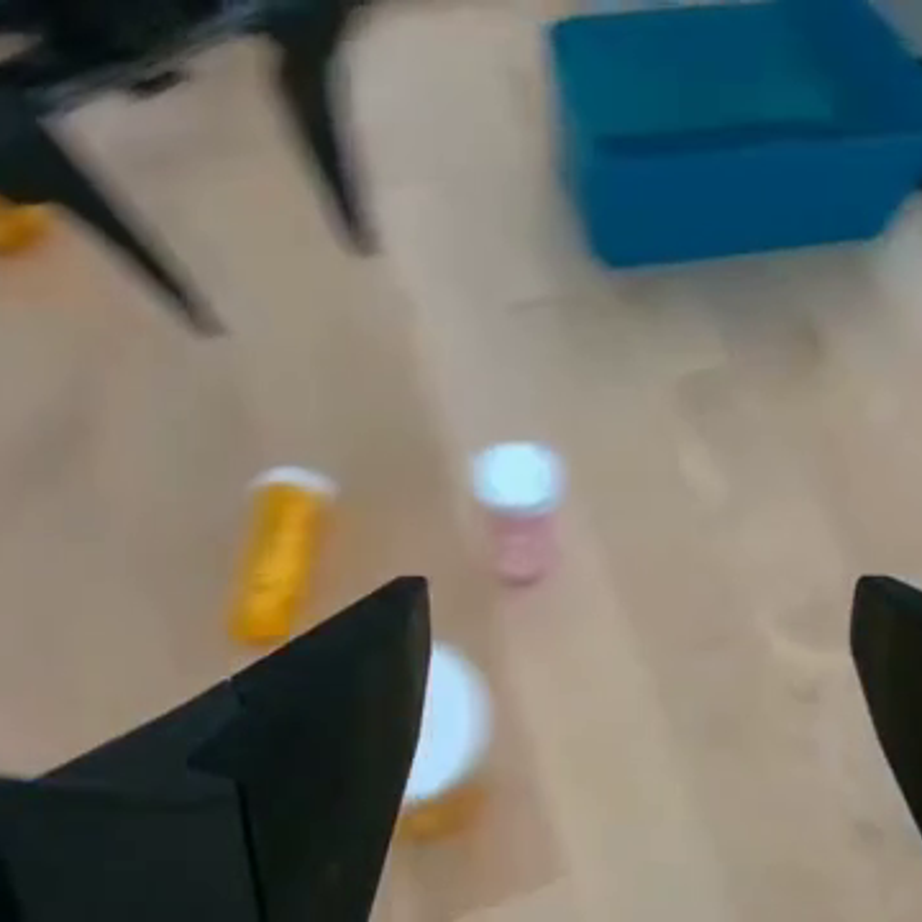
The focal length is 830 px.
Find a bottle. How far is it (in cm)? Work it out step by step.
Location: (295, 490)
Edge pixels: (249, 641), (300, 470)
Size in the image = sqrt((300 - 249)^2 + (641 - 470)^2) = 178 px
Physical size ≈ 6.4 cm
Depth = focal length * physical size / size in the image = 830 * 6.4 / 178 = 29.8 cm
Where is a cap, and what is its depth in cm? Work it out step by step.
Location: (518, 477)
Edge pixels: (475, 478), (564, 478)
Size in the image = 564 - 475 = 89 px
Physical size ≈ 2.9 cm
Depth = focal length * physical size / size in the image = 830 * 2.9 / 89 = 27.0 cm
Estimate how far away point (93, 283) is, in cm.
39.7
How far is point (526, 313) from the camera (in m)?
0.395
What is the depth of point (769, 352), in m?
0.387
